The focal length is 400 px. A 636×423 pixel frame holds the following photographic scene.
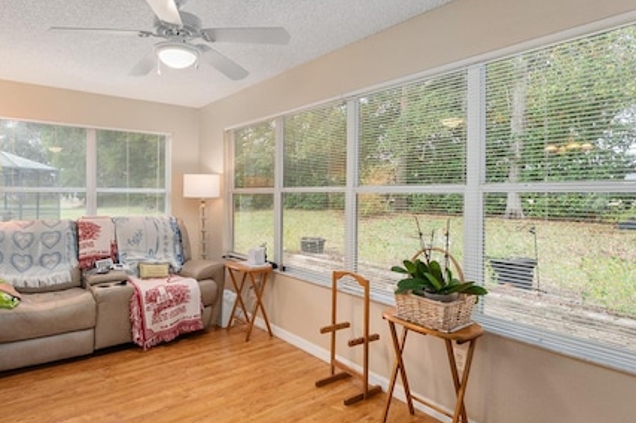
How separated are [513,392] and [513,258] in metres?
0.69

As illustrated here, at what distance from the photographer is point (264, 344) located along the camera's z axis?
3.63 meters

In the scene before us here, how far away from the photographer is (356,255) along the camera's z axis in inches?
126

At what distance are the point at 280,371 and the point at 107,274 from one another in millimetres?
1807

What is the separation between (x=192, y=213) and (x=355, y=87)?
282 centimetres

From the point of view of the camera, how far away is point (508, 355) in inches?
90.9

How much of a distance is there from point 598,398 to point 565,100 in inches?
54.8

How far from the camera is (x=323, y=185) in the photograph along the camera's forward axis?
3.46m

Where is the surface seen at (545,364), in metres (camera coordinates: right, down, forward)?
(1.09, 0.75, 2.18)

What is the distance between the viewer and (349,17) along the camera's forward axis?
2.62 m

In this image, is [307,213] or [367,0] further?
[307,213]

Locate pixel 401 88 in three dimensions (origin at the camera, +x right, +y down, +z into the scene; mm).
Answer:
(554, -858, 2840)

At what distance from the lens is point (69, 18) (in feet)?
7.77

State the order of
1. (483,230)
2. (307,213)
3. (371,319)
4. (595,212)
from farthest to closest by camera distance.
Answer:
(307,213), (371,319), (483,230), (595,212)

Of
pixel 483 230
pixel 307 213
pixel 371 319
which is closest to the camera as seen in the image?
pixel 483 230

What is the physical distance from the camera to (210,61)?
2.45m

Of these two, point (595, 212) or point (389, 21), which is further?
point (389, 21)

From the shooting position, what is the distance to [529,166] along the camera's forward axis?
2252 mm

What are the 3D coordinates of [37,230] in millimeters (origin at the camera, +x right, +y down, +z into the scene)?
(-2688, 180, 3487)

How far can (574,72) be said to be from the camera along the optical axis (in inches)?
83.2

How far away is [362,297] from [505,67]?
68.8 inches

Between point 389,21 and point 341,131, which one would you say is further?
point 341,131

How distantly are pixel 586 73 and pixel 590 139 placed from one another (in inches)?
12.6
